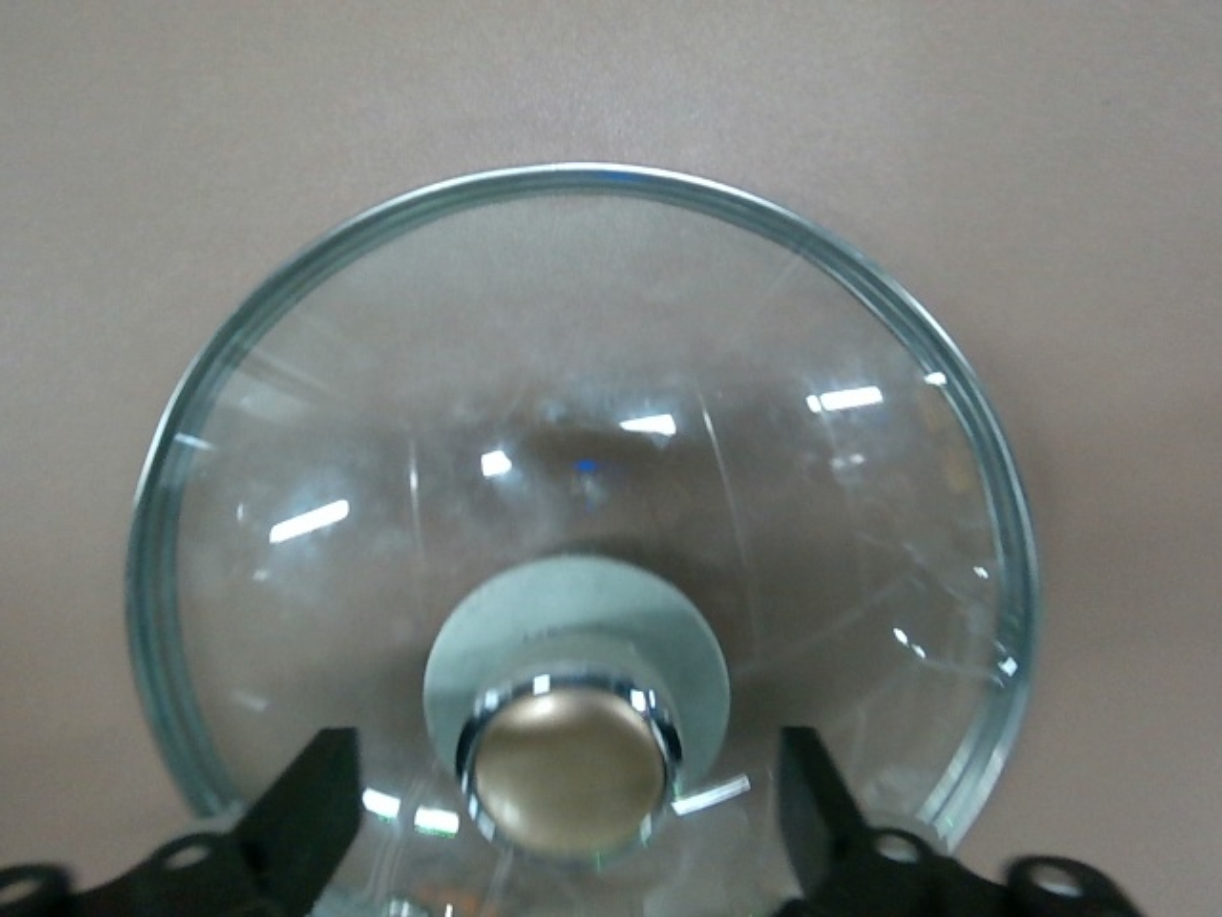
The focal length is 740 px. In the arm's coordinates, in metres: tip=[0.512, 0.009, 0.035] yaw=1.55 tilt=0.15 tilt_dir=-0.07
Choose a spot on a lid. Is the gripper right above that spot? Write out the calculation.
Lid: pixel (579, 478)
Where the gripper would land: (570, 746)
Error right in the picture ≈ 0.001 m
Error up in the picture ≈ 0.051 m
Picture right, in the arm's axes = (cos(yaw), sin(yaw)) = (cos(1.55), sin(1.55)) = (0.021, 1.000)
Picture up, in the arm's axes = (-sin(yaw), cos(yaw)) = (-1.000, 0.021)
Move = error right · picture right + error up · picture up = 0.001 · (0.021, 1.000) + 0.051 · (-1.000, 0.021) = (-0.051, 0.002) m
Target = tip + move = (0.512, 0.009) + (-0.051, 0.002) = (0.461, 0.011) m
Length of the move = √((-0.051)² + 0.002²) = 0.051 m
Lined up (within 0.02 m)? 0.051 ≥ 0.02, so no
